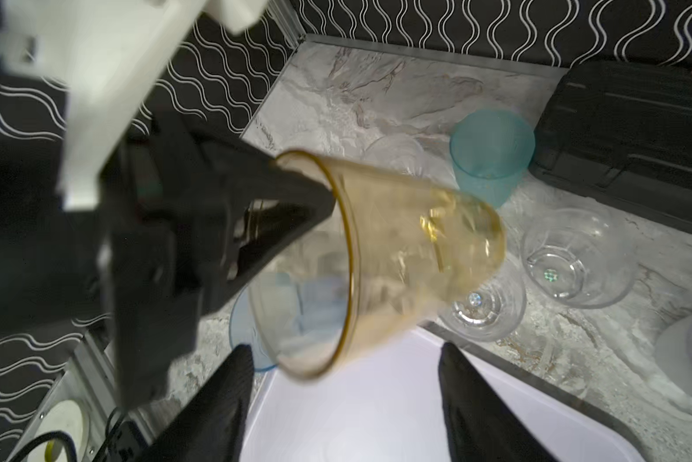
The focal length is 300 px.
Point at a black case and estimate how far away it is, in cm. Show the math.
Position in the image: (663, 141)
Opposite edges: (654, 220), (675, 68)
Apparent span = √((675 - 654)² + (220 - 68)²) = 153 px
True span ≈ 15.5 cm
Depth = focal length · true span / apparent span = 300 · 15.5 / 153 = 30.4 cm
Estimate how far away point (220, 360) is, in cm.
43.7
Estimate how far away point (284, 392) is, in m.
0.387
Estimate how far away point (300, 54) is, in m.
0.657
